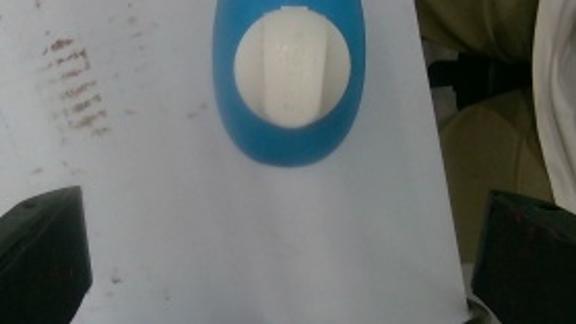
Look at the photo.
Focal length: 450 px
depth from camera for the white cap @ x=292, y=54 122 mm
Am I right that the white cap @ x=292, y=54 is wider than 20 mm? Yes
